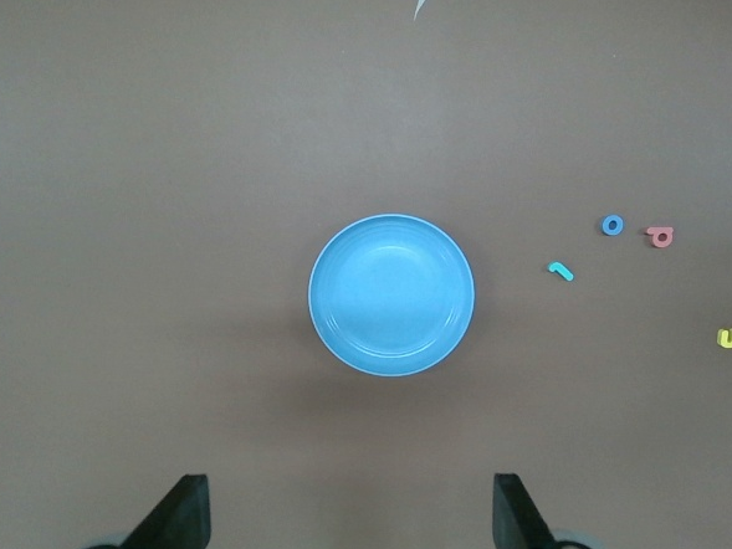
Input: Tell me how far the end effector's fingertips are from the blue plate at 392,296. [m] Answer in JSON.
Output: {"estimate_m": 0.434}
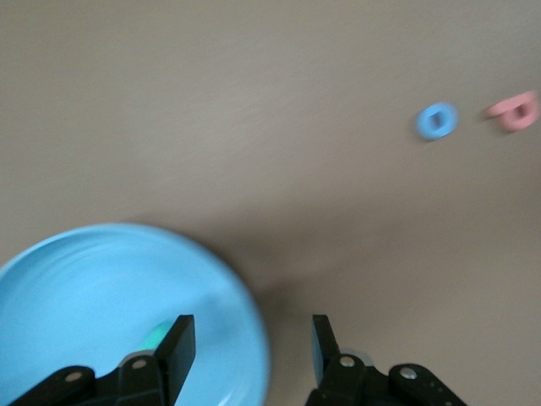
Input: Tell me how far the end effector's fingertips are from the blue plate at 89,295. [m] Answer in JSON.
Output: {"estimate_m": 0.136}
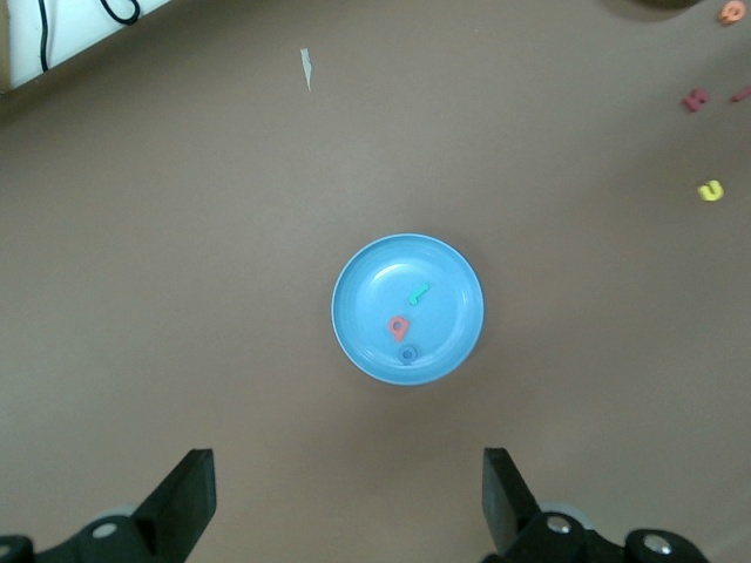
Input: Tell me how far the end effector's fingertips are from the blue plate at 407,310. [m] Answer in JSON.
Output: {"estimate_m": 0.446}
